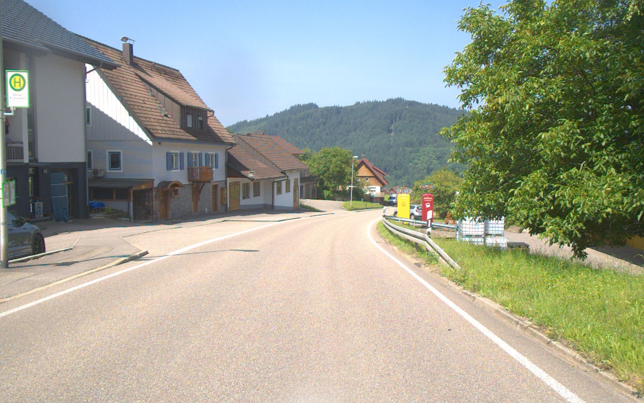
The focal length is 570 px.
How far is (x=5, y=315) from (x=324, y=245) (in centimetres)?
1365

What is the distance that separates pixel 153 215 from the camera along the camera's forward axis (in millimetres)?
39509

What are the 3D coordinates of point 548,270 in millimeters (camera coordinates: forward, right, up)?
(10204, 4054, -1181)

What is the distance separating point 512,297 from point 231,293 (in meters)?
4.39

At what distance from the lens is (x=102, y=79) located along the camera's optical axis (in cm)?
3957

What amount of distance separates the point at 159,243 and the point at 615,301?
14338 millimetres

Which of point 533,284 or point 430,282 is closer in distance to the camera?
point 533,284

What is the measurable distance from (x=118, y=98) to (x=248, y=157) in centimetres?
2244

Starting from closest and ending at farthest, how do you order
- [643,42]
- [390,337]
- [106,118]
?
[390,337], [643,42], [106,118]

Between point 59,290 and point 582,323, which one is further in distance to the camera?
point 59,290

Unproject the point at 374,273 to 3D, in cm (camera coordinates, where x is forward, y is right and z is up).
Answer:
(1232, 114, -148)

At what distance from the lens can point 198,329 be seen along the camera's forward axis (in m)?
6.77

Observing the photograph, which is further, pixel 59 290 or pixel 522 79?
pixel 522 79

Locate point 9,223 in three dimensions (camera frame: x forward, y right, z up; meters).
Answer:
(14.27, -7.72, -0.51)

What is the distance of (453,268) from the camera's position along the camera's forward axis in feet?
38.1

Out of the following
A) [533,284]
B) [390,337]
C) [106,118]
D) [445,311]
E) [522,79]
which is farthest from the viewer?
[106,118]

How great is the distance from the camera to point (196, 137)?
1763 inches

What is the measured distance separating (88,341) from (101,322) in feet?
3.21

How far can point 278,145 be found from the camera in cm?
7630

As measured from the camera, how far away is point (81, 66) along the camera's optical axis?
32.9 metres

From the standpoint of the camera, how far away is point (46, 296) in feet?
28.7

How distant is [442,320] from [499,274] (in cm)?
334

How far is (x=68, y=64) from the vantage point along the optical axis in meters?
31.7
